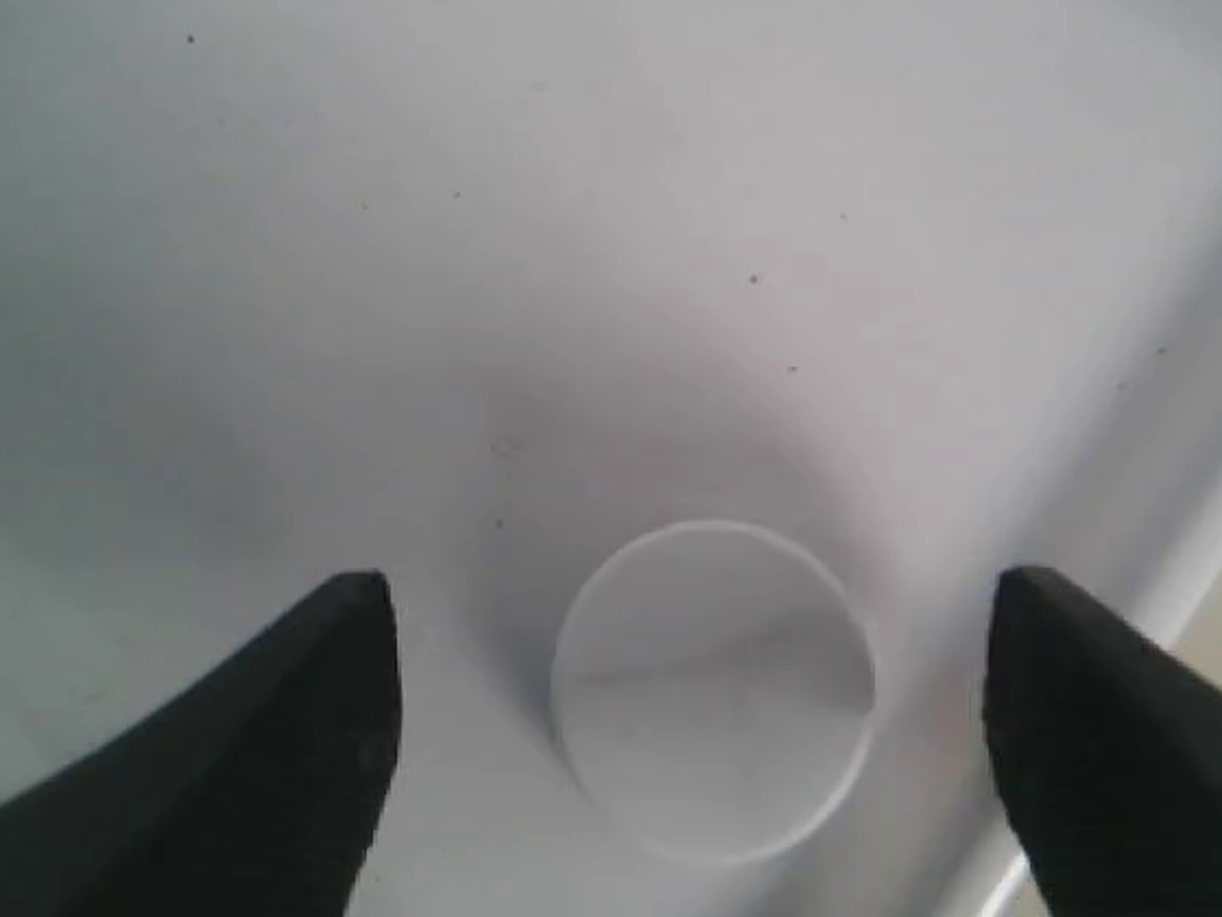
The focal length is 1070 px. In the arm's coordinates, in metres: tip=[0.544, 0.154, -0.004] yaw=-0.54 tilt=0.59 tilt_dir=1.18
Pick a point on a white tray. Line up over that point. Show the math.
White tray: at (465, 228)
Going straight down, the gripper lands at: (713, 640)
Error right in the image ≈ -0.041 m
Error up in the image ≈ 0.062 m
Image right, in the arm's axes = (cos(yaw), sin(yaw)) = (cos(-0.54), sin(-0.54)) = (0.858, -0.514)
Image up, in the arm's axes = (-sin(yaw), cos(yaw)) = (0.514, 0.858)
Move = error right × image right + error up × image up = -0.041 × (0.858, -0.514) + 0.062 × (0.514, 0.858) = (-0.003, 0.074) m
New position = tip + move = (0.544, 0.154) + (-0.003, 0.074) = (0.541, 0.228) m
Distance to move = √((-0.003)² + 0.074²) = 0.074 m
Lined up to begin with (within 0.02 m)? 0.074 ≥ 0.02, so no
